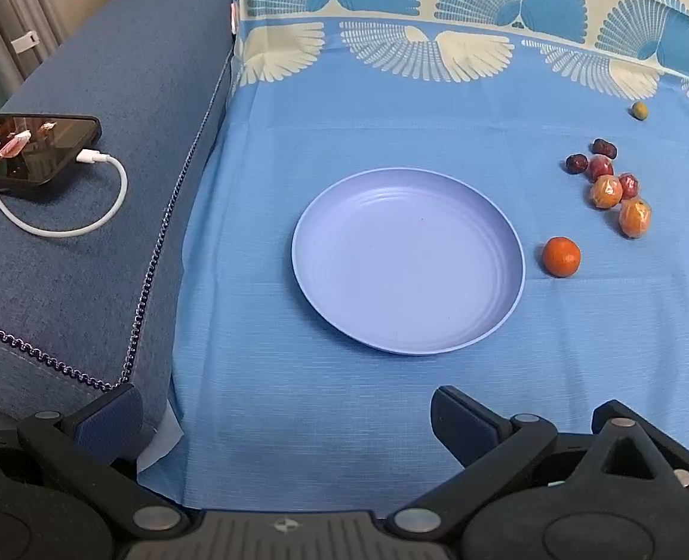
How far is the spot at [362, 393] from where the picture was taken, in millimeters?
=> I'd say 322 mm.
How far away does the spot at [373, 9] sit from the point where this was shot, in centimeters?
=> It's about 60.1 cm away.
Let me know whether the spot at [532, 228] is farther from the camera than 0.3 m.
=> yes
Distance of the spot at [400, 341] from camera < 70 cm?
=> yes
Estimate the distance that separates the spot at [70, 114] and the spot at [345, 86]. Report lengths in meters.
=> Estimated: 0.382 m.
